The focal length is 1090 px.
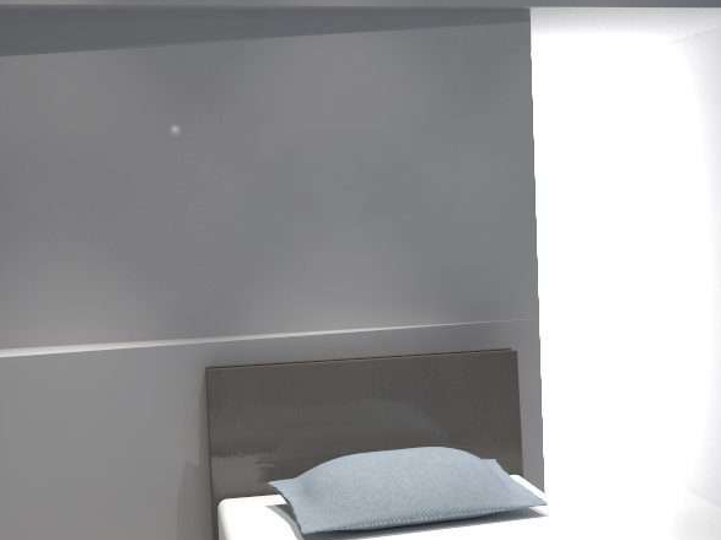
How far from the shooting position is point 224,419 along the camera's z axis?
3464mm

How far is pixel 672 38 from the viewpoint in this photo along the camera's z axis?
15.5 feet

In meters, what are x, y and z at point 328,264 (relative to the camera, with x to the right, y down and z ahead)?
(-0.11, -0.02, 3.73)

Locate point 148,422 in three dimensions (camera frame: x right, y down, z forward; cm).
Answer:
(-68, 49, 349)

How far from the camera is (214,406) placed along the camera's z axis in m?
3.46

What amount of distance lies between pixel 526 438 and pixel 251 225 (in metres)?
1.24

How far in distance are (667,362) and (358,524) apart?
8.23ft

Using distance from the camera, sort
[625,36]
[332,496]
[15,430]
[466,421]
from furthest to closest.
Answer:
[625,36]
[466,421]
[15,430]
[332,496]

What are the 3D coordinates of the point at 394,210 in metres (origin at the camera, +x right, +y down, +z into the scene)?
(0.12, -0.21, 3.77)

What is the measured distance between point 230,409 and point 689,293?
90.4 inches

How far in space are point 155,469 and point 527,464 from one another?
4.31 ft

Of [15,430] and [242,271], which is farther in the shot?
[242,271]

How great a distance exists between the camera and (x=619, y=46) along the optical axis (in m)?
4.89

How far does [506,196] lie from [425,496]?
4.04ft

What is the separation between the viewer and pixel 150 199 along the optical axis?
3608mm

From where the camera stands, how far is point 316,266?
3.73m

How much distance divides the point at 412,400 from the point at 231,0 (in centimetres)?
144

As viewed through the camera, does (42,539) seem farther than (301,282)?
No

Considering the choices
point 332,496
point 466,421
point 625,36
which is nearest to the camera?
point 332,496

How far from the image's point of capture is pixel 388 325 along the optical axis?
12.4ft

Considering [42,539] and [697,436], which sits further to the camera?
[697,436]

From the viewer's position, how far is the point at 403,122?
3757 millimetres

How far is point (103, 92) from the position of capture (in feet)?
11.7
